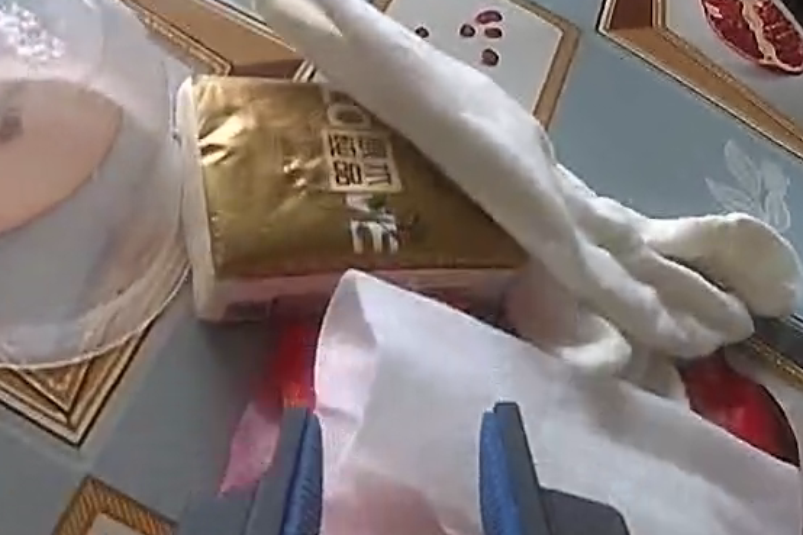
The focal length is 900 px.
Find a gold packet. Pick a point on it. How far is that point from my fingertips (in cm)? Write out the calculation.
Where the fingertips would meet: pixel (406, 454), depth ≈ 13.1 cm
Gold packet: pixel (299, 193), depth ≈ 19.1 cm
Ahead = object depth − fingertip depth = 19.1 − 13.1 = 6.0 cm
Right of the fingertips ≈ -2.3 cm
Down from the fingertips ≈ -4.1 cm
Total distance = √(ahead² + right² + down²) = √(6.0² + (-2.3)² + (-4.1)²) = 7.6 cm
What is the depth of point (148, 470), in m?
0.177
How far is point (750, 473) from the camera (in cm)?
21.1
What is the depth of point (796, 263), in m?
0.256
